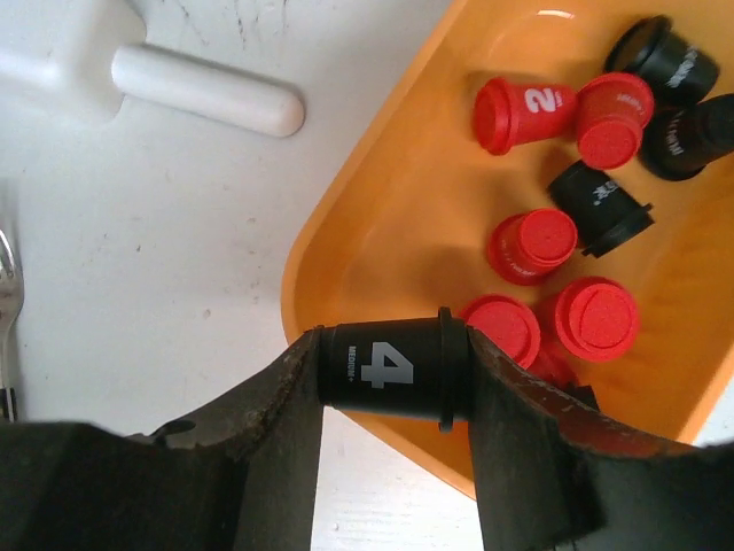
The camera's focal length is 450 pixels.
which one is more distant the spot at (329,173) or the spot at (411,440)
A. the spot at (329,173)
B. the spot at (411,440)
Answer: A
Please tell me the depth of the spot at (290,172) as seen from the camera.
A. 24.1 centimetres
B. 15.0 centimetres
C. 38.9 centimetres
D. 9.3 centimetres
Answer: A
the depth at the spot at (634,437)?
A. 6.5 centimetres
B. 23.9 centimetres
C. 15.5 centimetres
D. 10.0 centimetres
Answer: A
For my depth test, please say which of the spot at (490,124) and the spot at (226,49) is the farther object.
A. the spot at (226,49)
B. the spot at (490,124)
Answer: A
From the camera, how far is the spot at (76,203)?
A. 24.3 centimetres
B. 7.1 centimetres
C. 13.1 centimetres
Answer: A
